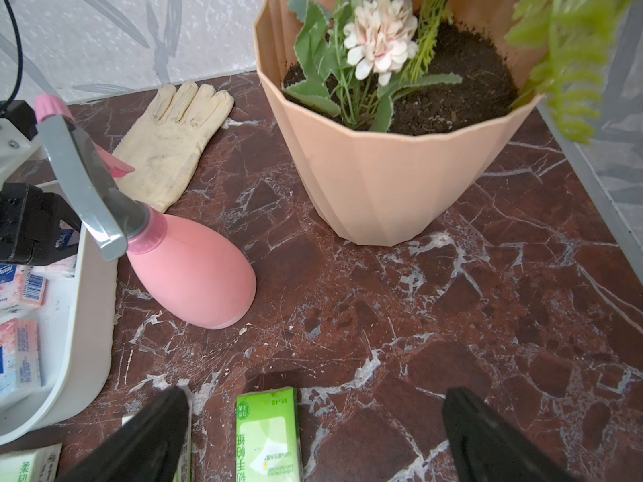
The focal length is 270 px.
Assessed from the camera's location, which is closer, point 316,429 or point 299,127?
point 299,127

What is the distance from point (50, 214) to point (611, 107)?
650mm

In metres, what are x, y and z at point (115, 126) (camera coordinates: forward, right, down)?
(0.432, -0.334, -0.174)

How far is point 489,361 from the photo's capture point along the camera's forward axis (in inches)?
10.27

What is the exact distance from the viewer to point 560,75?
104mm

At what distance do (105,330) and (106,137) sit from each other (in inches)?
11.87

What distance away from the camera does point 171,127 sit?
0.409 metres

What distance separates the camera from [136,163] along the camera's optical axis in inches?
15.20

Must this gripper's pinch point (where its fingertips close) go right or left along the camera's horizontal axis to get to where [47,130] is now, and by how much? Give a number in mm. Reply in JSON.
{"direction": "left", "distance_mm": 143}

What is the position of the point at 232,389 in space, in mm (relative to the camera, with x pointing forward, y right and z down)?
(268, -89, 139)

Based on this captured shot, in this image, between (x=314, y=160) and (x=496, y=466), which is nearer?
(x=496, y=466)

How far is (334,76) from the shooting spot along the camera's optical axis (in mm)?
190

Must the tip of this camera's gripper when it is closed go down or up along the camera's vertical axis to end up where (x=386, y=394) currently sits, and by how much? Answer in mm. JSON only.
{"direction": "down", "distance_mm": 84}

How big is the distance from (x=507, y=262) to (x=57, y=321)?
1.680 feet

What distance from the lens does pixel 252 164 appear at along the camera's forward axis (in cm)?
37.8

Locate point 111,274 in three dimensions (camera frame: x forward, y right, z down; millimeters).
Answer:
(311, -246, 36)

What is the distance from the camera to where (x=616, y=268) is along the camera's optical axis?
11.19 inches

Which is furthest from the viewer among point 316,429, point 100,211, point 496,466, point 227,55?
point 227,55

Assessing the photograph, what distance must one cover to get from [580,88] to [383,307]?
0.221 meters

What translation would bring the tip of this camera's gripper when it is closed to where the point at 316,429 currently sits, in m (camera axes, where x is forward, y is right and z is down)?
(0.155, -0.003, 0.112)

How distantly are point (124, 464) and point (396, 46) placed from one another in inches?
7.61

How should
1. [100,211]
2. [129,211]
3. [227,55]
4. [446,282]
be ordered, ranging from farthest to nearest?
[227,55]
[446,282]
[129,211]
[100,211]

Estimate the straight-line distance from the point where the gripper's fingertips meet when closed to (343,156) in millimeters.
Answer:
120

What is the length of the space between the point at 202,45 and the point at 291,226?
34.3 centimetres

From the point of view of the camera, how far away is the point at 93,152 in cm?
15.6

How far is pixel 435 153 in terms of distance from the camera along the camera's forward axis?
0.477 ft

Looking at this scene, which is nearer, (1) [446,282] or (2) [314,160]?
(2) [314,160]
